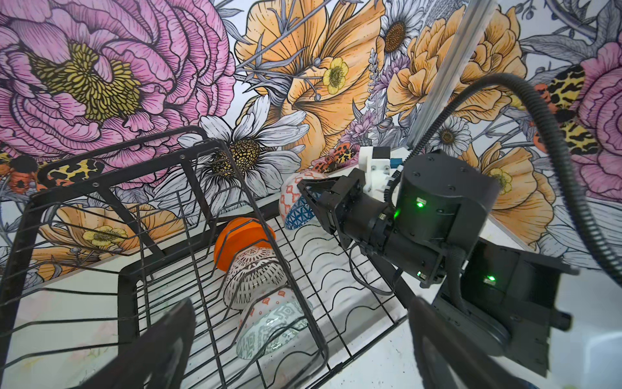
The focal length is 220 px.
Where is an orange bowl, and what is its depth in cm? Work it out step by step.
Position in the image: (240, 235)
Opposite edges: (213, 253), (262, 228)
Size in pixels = √((262 - 213)² + (253 - 228)²) = 55 px
Physical size ≈ 8.8 cm
Distance from the camera = focal length × physical size / size in pixels = 220 × 8.8 / 55 = 35.2 cm
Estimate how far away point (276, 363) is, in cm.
33.6
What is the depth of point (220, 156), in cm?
43.3
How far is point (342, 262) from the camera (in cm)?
43.3
